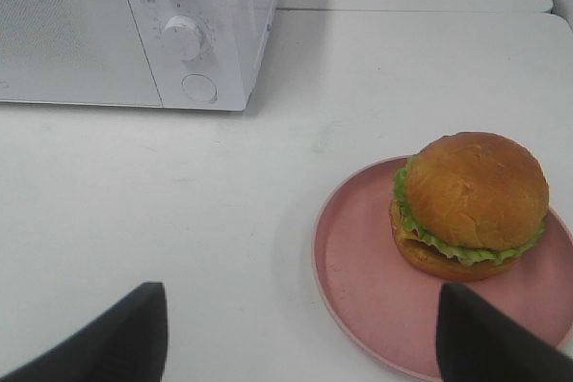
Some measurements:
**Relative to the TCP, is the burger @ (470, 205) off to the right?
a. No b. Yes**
b

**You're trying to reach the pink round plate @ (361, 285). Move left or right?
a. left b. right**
b

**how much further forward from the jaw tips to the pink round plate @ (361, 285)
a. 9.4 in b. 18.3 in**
a

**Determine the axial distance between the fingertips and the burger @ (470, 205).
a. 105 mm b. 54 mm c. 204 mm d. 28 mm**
c

